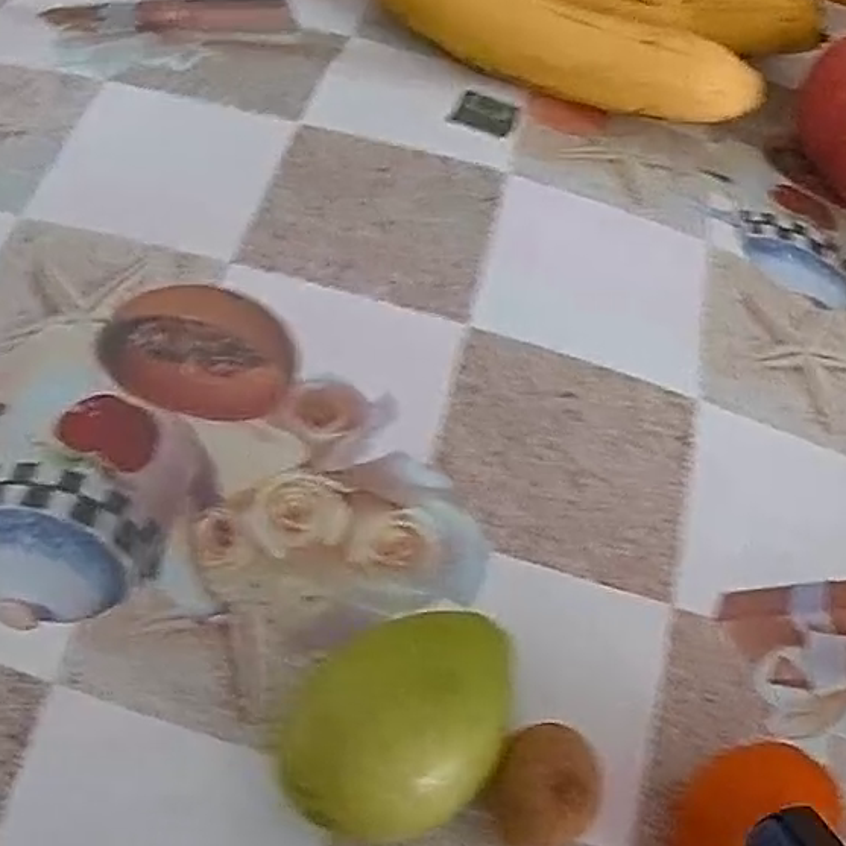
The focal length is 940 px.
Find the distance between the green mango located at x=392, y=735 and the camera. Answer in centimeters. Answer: 16.5 centimeters.
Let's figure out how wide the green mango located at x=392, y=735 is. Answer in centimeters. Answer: 4.3 centimeters.
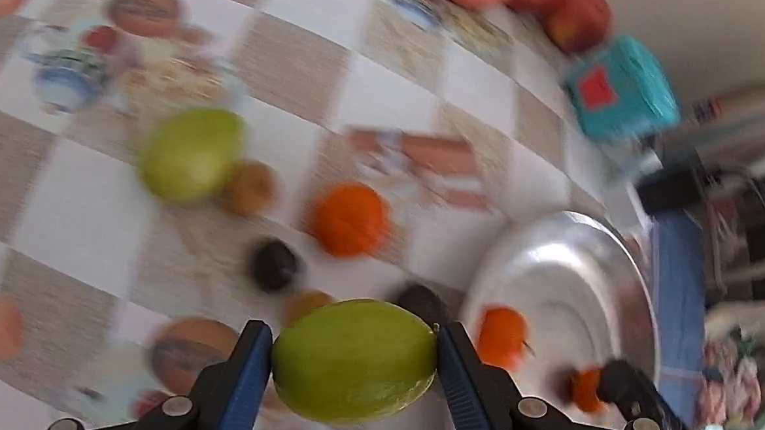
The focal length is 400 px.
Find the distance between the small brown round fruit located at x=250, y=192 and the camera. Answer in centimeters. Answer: 17.6 centimeters.
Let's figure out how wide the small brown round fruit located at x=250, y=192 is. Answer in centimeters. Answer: 2.3 centimeters.
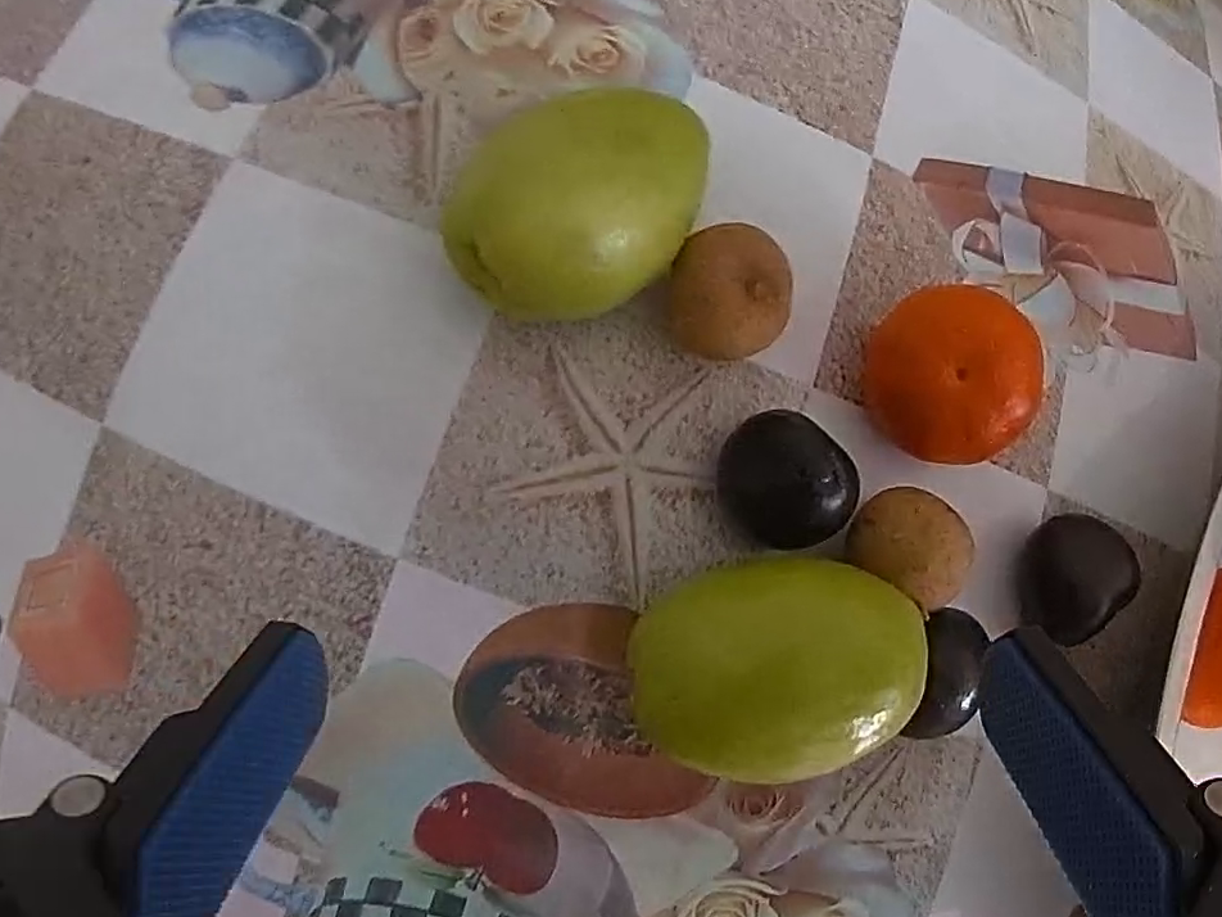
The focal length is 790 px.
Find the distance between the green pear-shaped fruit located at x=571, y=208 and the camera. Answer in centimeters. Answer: 12.4 centimeters.
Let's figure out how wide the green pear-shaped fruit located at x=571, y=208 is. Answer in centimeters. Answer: 4.4 centimeters.
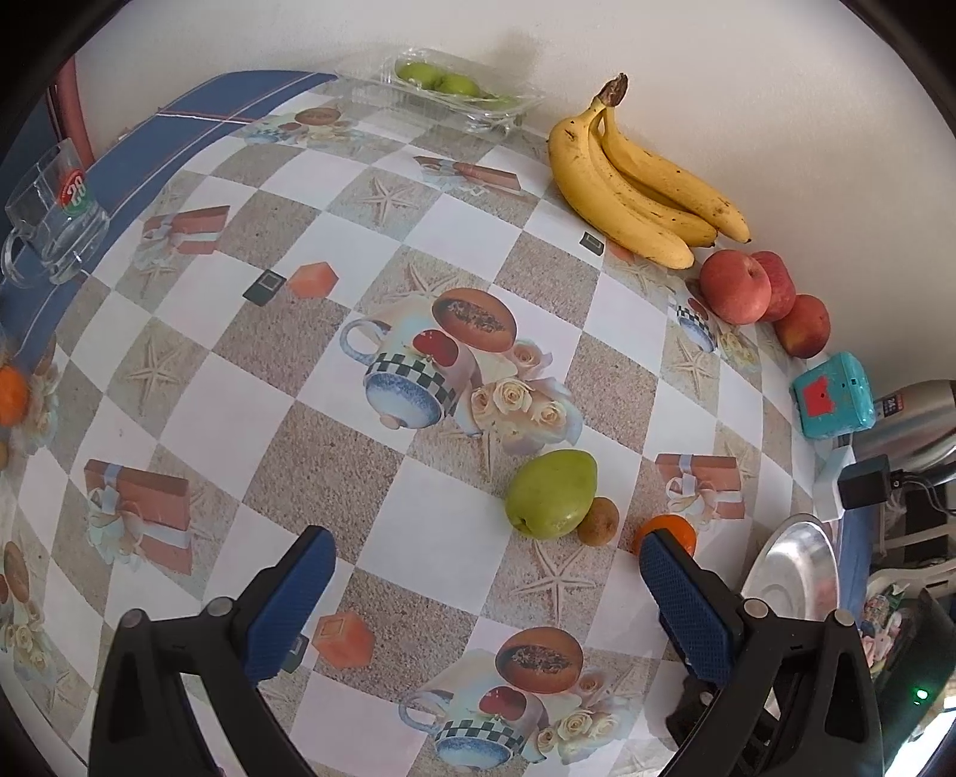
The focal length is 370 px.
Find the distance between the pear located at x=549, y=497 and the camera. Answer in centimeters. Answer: 16.1 centimeters.
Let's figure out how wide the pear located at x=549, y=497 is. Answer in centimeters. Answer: 4.3 centimeters.
